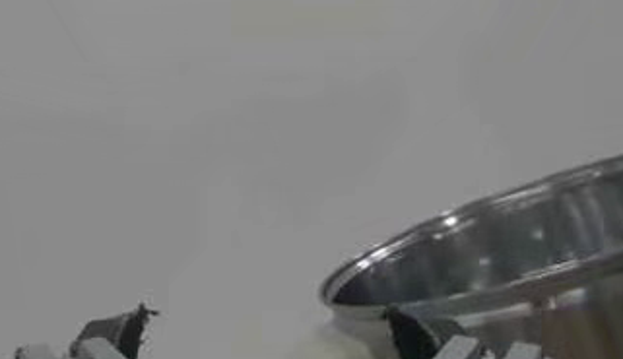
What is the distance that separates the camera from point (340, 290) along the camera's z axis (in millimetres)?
465

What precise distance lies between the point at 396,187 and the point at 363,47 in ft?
0.57

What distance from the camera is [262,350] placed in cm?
74.1

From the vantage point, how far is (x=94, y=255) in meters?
0.69

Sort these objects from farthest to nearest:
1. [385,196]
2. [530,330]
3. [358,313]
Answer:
[385,196], [358,313], [530,330]

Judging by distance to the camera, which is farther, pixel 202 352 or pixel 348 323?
pixel 202 352

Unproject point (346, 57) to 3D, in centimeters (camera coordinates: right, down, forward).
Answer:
(4.0, -14.8, 78.8)

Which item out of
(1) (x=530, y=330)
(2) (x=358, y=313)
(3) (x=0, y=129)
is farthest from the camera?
(3) (x=0, y=129)

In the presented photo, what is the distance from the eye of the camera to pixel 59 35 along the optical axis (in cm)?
68.8

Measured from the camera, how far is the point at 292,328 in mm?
751

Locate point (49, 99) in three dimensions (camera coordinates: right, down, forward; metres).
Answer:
(-0.292, -0.089, 0.682)

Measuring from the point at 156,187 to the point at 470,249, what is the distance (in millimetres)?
349

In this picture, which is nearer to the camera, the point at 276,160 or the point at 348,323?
the point at 348,323

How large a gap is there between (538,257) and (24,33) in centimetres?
56.5

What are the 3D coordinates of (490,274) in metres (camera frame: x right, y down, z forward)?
(0.145, 0.078, 0.549)

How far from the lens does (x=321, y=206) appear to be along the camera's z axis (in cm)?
76.7

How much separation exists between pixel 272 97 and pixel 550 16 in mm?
395

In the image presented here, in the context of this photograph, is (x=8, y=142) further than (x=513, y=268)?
Yes

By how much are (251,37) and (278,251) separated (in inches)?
9.94

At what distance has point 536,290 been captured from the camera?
0.998 feet

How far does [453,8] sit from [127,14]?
0.41m

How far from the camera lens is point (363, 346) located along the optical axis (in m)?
0.37

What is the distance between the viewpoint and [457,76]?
0.83m
